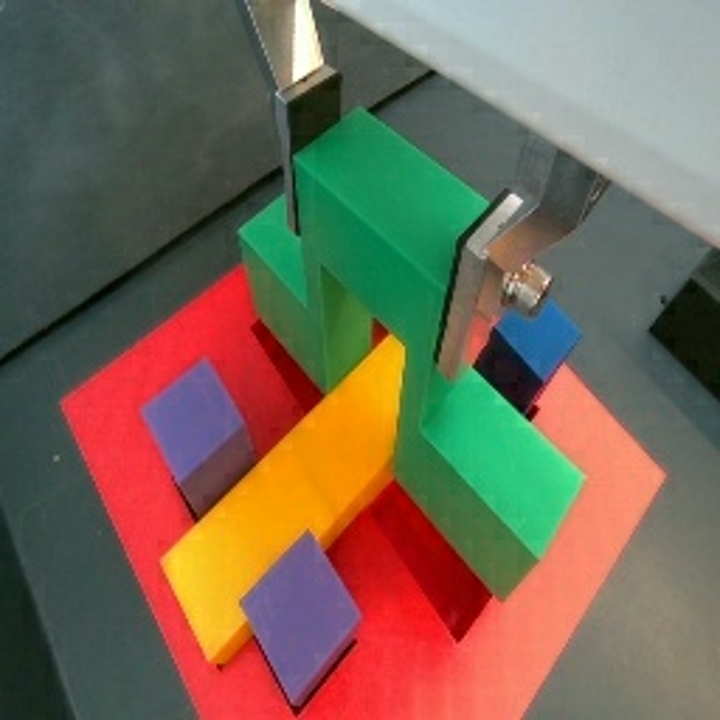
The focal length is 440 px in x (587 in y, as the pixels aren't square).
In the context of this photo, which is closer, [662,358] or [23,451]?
[23,451]

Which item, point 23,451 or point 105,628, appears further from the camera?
point 23,451

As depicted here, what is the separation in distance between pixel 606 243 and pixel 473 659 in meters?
0.296

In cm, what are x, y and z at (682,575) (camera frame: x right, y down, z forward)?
(20.1, 9.7, 26.5)

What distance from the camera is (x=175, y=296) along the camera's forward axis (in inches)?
12.81

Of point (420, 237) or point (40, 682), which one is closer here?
point (420, 237)

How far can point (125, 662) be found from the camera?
9.12 inches

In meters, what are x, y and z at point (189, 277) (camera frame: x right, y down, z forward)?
(-0.122, -0.049, 0.333)

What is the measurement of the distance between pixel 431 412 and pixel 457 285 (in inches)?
2.37

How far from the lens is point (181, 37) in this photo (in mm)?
321

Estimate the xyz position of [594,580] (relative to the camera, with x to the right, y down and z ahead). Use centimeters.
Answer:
(11.7, 7.9, 21.0)

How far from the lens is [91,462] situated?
21.9 centimetres

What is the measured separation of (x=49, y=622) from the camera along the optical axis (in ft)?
0.779

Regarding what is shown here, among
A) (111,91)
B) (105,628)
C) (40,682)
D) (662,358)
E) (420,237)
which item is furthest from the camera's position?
(662,358)

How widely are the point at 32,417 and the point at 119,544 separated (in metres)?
0.093

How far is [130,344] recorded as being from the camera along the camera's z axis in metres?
0.308

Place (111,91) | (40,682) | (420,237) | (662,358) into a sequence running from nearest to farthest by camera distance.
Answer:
(420,237) < (40,682) < (111,91) < (662,358)

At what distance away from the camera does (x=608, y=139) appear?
6.1 cm

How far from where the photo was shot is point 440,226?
0.132m

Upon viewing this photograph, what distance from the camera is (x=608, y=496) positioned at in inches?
8.91

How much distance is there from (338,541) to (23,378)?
237 mm

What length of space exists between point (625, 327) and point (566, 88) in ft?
1.080
